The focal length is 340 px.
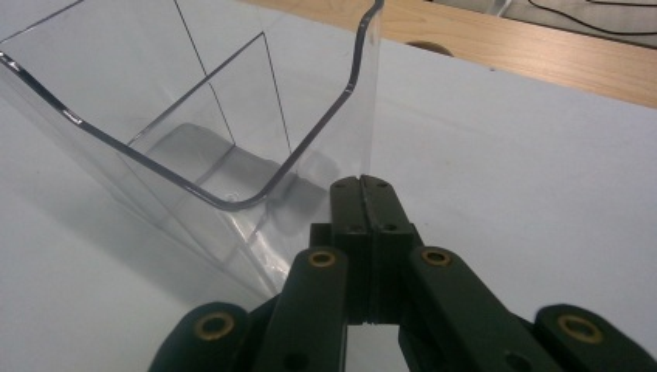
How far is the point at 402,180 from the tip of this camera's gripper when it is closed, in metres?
0.067

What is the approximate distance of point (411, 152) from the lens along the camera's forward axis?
0.595 feet

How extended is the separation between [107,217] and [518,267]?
0.640ft

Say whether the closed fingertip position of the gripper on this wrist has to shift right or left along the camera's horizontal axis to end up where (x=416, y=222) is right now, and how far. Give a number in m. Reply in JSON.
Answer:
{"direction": "right", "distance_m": 0.032}

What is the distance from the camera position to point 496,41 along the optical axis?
10.39 inches

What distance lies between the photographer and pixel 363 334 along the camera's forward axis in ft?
0.421

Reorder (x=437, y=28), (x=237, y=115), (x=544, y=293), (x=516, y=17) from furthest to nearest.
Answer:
(x=516, y=17) > (x=437, y=28) > (x=237, y=115) > (x=544, y=293)

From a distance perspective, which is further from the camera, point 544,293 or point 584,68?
point 584,68

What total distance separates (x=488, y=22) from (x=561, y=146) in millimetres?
154

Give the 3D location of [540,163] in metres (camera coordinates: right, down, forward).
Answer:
(0.109, -0.011, 0.172)

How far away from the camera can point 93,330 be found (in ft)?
0.453

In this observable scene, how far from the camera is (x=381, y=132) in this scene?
0.191 m

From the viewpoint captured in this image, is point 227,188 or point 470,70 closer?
point 227,188

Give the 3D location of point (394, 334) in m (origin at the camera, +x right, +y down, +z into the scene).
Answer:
(0.026, 0.058, 0.131)

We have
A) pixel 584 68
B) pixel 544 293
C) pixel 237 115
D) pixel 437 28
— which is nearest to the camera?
pixel 544 293

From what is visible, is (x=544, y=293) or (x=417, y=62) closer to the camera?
(x=544, y=293)

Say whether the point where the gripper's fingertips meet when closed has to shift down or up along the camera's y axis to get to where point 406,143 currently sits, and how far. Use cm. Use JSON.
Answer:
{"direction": "up", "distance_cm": 3.0}

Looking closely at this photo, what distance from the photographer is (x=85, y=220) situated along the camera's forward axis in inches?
6.65

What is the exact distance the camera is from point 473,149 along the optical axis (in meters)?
0.180

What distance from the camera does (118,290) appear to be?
14.7 centimetres

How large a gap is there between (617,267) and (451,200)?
0.071m

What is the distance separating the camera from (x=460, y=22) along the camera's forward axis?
28.2 centimetres

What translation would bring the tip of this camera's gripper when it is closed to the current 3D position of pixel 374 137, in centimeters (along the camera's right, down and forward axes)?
(1.7, -3.4, 7.7)

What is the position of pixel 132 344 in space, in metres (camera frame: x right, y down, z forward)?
(-0.078, 0.064, 0.134)

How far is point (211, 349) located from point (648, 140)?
229 mm

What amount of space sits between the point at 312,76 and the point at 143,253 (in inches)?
5.68

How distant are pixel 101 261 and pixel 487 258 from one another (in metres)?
0.175
